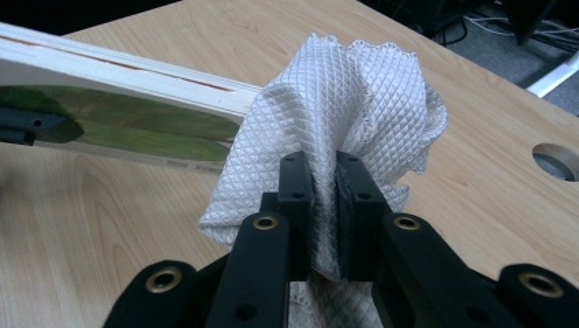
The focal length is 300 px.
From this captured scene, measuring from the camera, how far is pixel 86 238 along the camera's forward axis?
0.803 feet

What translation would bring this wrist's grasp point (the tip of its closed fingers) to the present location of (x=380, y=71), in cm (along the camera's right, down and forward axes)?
(3.1, -4.6, 1.5)

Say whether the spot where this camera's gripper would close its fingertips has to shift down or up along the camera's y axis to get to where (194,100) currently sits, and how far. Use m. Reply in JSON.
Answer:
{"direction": "up", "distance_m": 0.041}

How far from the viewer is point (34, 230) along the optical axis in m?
0.248

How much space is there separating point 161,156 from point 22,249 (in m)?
0.153

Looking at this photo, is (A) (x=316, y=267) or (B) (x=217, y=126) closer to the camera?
(A) (x=316, y=267)

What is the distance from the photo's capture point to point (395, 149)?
0.404 ft

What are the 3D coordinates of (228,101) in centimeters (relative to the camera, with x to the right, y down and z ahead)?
(-3.4, -3.5, 16.8)

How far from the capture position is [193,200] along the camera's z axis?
268 mm

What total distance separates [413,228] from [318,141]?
1.66 inches

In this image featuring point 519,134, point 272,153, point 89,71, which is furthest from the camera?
point 519,134

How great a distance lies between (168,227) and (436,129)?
0.218 m

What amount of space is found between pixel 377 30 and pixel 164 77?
1.260 feet

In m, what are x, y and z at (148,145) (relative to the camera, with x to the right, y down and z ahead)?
(-0.091, -0.011, 0.190)

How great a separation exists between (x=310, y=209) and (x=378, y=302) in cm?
2.8

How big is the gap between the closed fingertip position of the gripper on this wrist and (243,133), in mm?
32

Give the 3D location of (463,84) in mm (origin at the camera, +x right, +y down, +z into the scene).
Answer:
(222, -101, 375)

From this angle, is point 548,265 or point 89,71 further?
point 548,265

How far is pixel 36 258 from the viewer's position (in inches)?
9.20

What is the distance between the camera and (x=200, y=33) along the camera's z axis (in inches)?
17.29

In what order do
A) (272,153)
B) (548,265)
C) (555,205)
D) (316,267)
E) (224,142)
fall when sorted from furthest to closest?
(555,205) > (548,265) > (224,142) > (272,153) > (316,267)

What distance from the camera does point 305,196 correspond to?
0.252 ft

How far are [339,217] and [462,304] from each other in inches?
1.66

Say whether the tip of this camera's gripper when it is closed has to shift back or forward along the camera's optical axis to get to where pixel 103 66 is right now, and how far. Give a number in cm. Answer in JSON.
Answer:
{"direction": "forward", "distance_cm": 4.4}

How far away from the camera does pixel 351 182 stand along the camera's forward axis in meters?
0.083

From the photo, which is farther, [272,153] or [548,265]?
[548,265]

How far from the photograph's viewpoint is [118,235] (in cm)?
24.6
